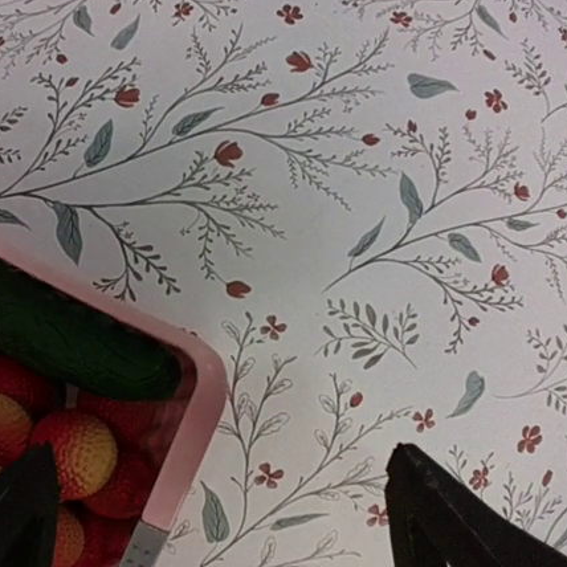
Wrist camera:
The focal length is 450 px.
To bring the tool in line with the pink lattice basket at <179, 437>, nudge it left.
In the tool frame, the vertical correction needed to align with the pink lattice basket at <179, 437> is 27 mm down.
